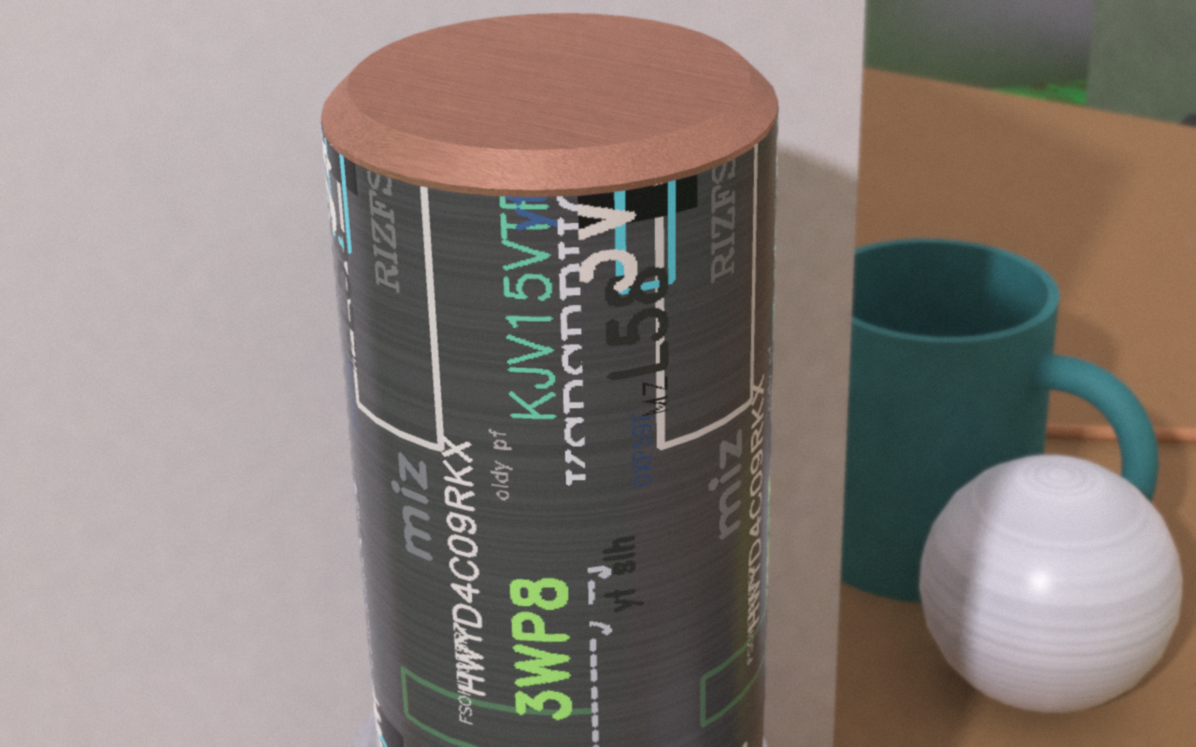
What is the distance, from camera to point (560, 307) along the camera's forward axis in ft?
0.881

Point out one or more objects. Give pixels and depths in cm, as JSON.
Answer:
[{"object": "can", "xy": [559, 379], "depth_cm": 27.4}]

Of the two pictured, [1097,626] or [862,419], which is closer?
[1097,626]

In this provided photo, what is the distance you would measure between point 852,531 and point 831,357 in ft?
0.471

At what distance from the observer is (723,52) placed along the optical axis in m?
0.295

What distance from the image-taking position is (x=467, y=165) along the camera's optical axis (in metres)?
0.263

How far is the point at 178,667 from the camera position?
0.384 meters

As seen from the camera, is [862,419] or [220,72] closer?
[220,72]

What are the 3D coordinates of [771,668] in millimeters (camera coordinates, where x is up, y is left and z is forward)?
(-69, -41, 470)

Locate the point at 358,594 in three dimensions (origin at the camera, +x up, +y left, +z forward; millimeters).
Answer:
(-44, 48, 399)

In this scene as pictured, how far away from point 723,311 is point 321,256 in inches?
4.26

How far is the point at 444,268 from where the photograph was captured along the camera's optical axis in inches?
10.60

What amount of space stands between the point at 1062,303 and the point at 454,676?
0.486 meters

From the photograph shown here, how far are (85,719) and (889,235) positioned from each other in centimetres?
48.8

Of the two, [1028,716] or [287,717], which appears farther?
[1028,716]

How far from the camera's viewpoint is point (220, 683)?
1.281 ft

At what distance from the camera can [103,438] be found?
35.6 centimetres

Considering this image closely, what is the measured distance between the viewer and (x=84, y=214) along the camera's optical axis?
337 millimetres
